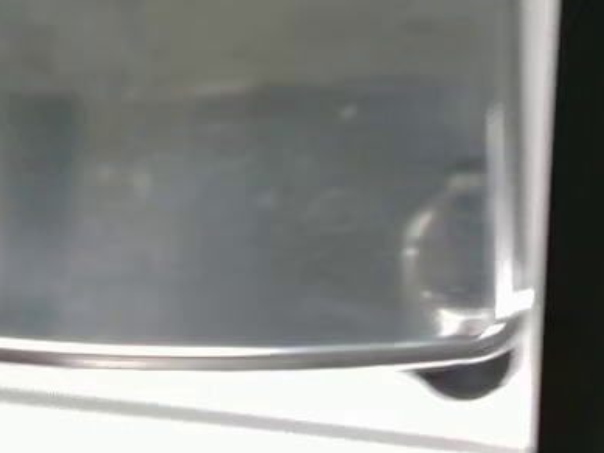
Checking: how far is the spot at [280, 283] from my camera right now?
Options: 22.1 cm | 14.7 cm
22.1 cm
Checking: how far is the steel pan at [183, 166] from my camera right now?
Options: 13.8 cm | 42.0 cm | 73.3 cm | 24.0 cm
24.0 cm
Checking: how far is the spot at [286, 163] from my camera right now?
Options: 23.6 cm | 49.3 cm | 103.2 cm | 11.3 cm
23.6 cm
